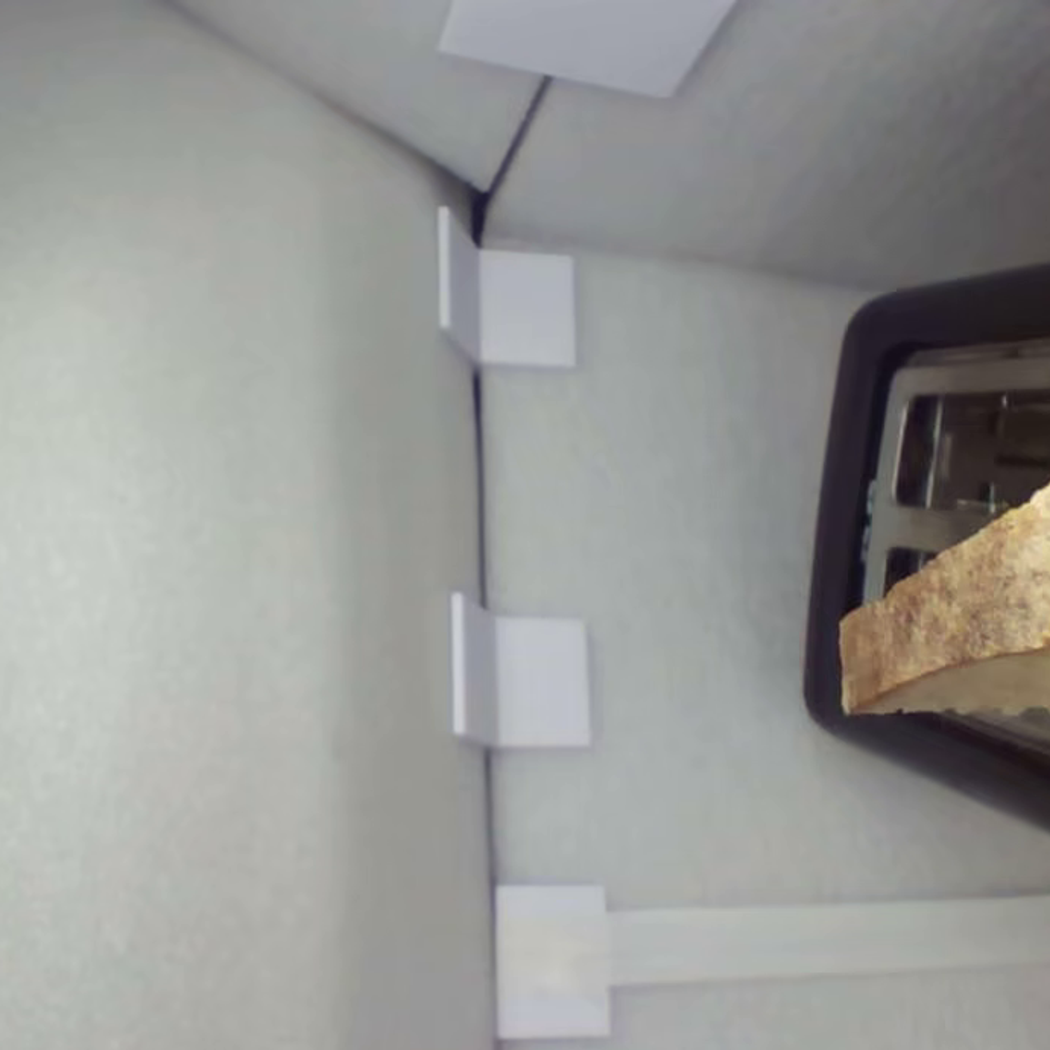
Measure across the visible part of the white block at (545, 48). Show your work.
Real span ≈ 12.8 cm
Opposite edges: (441, 48), (704, 48)
Span in pixels = 704 - 441 = 263 px
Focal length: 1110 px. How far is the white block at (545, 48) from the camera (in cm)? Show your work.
Depth = focal length × real span / span in pixels = 1110 × 12.8 / 263 = 54.0 cm
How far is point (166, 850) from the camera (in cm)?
38.6
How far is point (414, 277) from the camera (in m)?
0.613
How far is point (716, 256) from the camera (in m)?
0.716
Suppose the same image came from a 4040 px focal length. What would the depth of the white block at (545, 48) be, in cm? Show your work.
Depth = focal length × real span / span in pixels = 4040 × 12.8 / 263 = 196.6 cm
